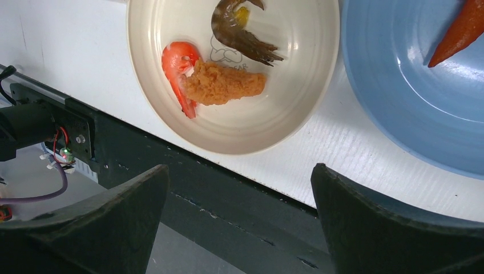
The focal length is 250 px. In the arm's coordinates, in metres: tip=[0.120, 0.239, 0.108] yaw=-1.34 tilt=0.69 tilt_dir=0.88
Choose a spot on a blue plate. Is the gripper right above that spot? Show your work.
Blue plate: pixel (410, 114)
Where the gripper would land: (278, 134)
Error right in the picture ≈ 0.093 m
Error up in the picture ≈ 0.025 m
Picture right, in the arm's axes = (cos(yaw), sin(yaw)) = (cos(-1.34), sin(-1.34)) = (0.229, -0.973)
Picture up, in the arm's axes = (-sin(yaw), cos(yaw)) = (0.973, 0.229)
Move = error right × picture right + error up × picture up = 0.093 × (0.229, -0.973) + 0.025 × (0.973, 0.229) = (0.046, -0.085) m
New position = tip + move = (0.120, 0.239) + (0.046, -0.085) = (0.166, 0.154) m
Length of the move = √(0.046² + (-0.085)²) = 0.097 m
Lined up (within 0.02 m)? 0.097 ≥ 0.02, so no
